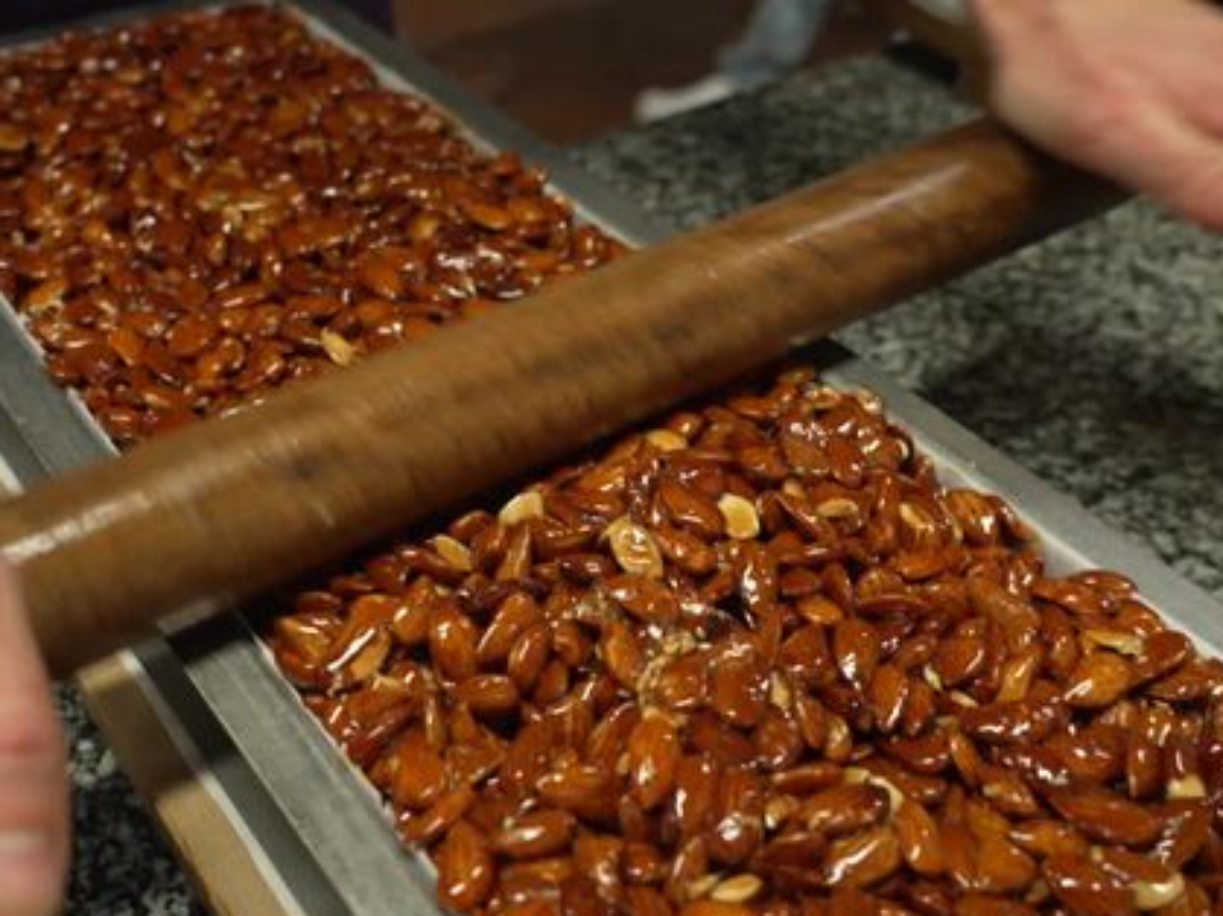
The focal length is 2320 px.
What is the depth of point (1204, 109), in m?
0.779
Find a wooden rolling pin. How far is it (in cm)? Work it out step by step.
Position in the image: (503, 395)
Edges: (30, 587), (1063, 167)
Size in the image = √((1063 − 30)² + (587 − 167)²) = 1115 px
True size ≈ 35.0 cm
Depth = focal length × true size ÷ size in the image = 2320 × 35.0 ÷ 1115 = 72.8 cm
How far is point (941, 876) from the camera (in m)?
0.639
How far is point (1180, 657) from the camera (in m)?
0.694
